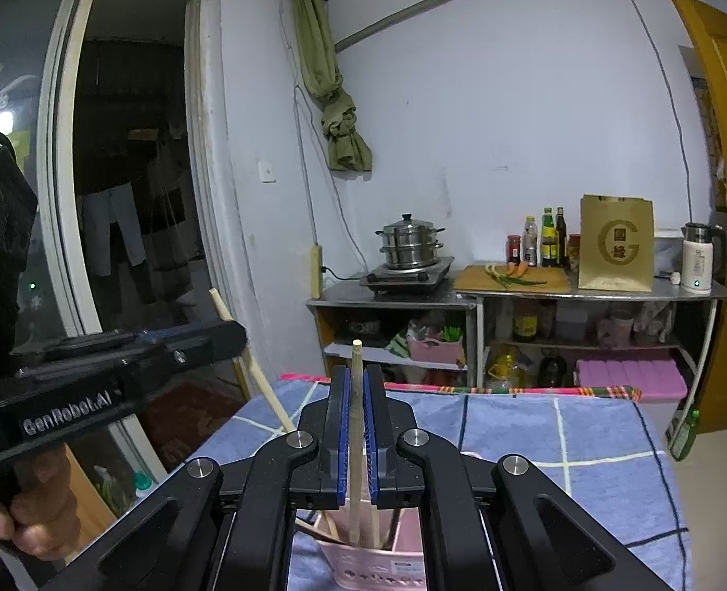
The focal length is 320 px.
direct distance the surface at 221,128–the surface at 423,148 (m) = 0.95
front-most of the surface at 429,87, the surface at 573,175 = surface at 573,175
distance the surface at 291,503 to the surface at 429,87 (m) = 1.71
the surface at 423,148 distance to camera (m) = 1.46
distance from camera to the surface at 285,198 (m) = 1.30
